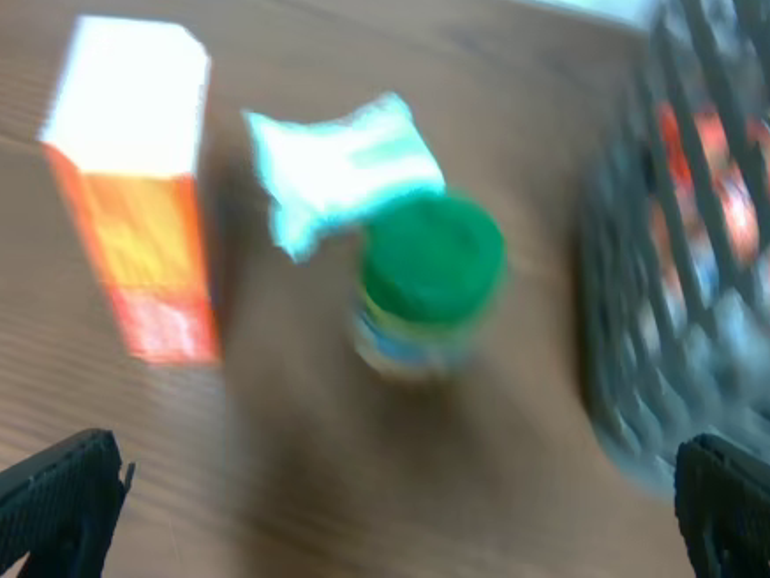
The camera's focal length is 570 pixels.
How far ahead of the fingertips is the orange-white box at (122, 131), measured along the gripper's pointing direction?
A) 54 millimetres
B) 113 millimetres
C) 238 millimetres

B

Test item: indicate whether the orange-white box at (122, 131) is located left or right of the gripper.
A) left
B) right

A

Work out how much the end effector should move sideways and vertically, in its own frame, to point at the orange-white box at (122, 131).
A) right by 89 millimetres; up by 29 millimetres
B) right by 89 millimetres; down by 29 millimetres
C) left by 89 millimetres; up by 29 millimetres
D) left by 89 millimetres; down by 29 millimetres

C

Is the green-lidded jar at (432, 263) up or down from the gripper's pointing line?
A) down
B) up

A

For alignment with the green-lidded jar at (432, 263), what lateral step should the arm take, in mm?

right by 15 millimetres

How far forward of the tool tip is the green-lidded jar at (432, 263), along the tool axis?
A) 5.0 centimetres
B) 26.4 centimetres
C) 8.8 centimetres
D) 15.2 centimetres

D

